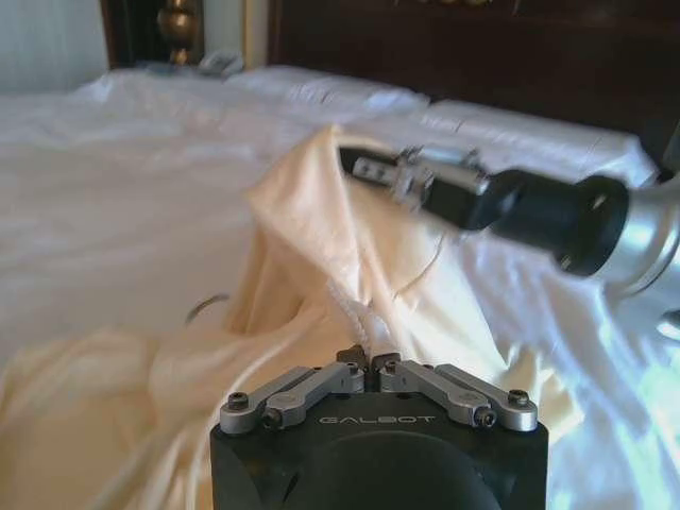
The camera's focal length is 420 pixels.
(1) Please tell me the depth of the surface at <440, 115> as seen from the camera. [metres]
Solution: 1.4 m
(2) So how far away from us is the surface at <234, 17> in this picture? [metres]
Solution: 2.3 m
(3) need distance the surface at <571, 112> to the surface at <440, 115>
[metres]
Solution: 0.5 m
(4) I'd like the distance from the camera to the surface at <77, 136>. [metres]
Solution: 0.9 m
